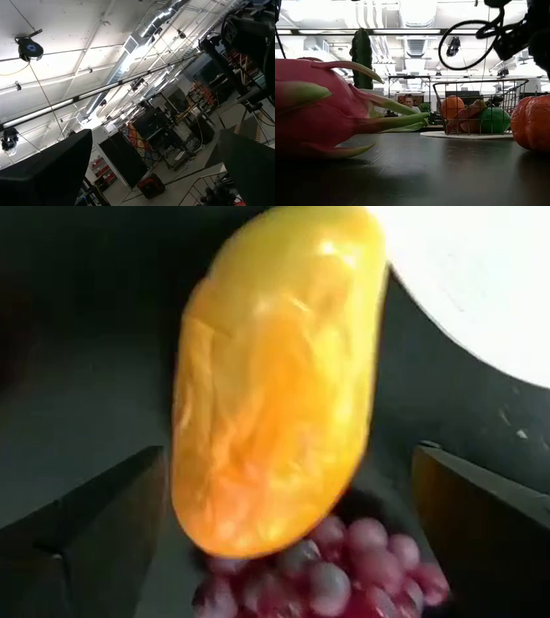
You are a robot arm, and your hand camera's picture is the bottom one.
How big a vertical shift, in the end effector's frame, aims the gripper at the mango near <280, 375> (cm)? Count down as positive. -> -2
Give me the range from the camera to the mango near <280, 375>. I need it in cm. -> 12
